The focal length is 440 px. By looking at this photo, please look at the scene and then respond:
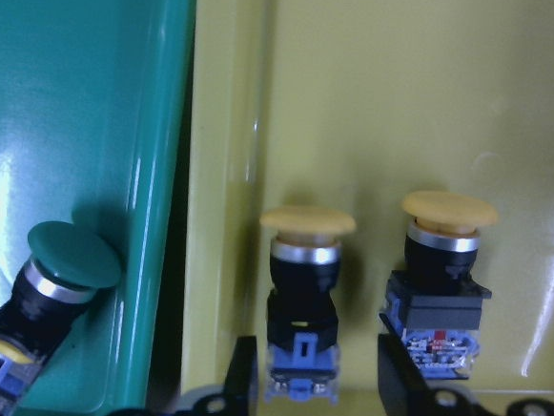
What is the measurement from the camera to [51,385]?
211mm

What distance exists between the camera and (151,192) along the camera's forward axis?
17.0 cm

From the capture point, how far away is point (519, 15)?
189mm

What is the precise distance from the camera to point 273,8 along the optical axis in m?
0.182

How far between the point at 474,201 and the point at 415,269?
0.038m

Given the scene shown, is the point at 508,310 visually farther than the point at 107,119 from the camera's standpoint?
Yes

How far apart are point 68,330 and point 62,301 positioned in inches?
0.91

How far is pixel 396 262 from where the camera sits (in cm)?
20.9

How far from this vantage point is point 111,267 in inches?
7.13

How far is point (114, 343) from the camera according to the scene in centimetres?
20.7

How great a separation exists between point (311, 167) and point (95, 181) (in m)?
0.094

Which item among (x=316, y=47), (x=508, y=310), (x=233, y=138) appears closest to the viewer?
(x=233, y=138)

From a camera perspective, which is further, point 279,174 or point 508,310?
point 508,310

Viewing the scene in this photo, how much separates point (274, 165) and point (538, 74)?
4.92 inches

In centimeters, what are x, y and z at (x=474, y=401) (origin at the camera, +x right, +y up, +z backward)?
(5.0, -4.9, -11.3)

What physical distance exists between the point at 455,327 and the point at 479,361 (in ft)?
0.180

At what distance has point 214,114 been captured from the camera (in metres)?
0.160

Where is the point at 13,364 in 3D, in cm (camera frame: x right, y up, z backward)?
(-10.0, -5.9, -17.1)

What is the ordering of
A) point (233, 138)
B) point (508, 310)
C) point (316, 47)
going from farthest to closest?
point (508, 310)
point (316, 47)
point (233, 138)

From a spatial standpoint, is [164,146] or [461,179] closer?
[164,146]

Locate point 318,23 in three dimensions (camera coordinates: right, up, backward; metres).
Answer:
(0.017, 0.077, -0.184)

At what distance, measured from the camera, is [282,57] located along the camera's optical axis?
0.186 meters
